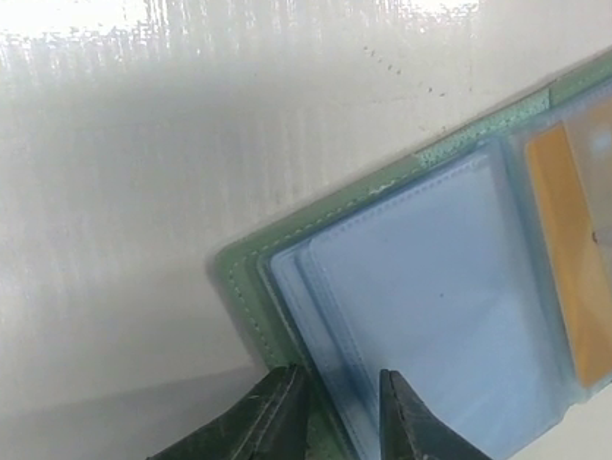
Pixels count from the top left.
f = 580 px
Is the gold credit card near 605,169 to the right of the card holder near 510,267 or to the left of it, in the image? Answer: right
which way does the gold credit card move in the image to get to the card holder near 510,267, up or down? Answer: down
